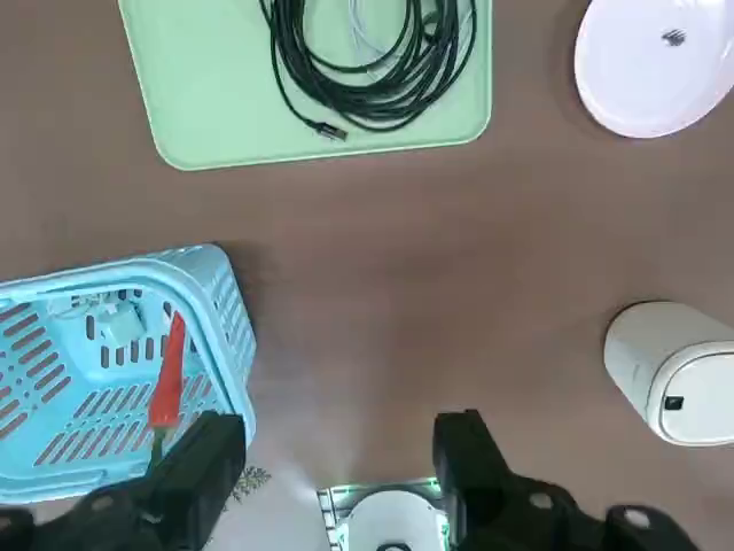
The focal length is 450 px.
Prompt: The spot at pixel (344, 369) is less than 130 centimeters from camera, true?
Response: yes

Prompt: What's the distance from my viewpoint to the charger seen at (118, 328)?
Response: Estimated at 55.5 centimeters.

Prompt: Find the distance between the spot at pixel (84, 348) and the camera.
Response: About 60.6 centimeters from the camera.

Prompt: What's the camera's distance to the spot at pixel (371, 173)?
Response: About 52.2 centimeters from the camera.

